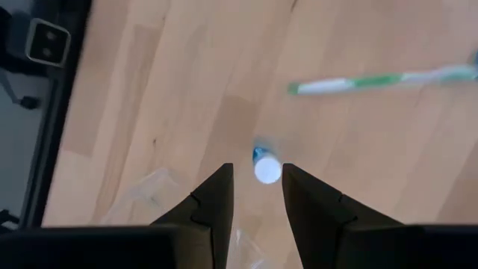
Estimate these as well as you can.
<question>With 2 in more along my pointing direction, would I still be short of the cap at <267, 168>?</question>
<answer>Yes</answer>
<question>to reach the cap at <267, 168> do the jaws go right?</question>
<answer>Yes</answer>
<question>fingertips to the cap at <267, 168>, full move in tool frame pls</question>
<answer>Right: 0.5 in, down: 1.7 in, forward: 3.3 in</answer>
